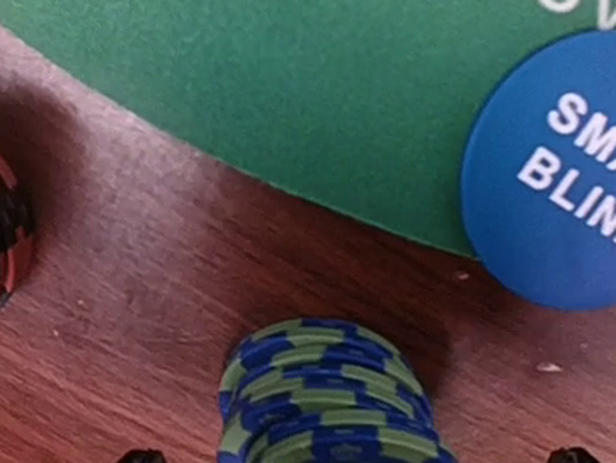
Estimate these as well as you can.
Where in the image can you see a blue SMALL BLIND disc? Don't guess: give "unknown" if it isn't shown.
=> column 594, row 169
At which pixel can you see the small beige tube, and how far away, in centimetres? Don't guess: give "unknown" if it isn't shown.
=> unknown
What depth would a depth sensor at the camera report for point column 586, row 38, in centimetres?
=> 7.4 cm
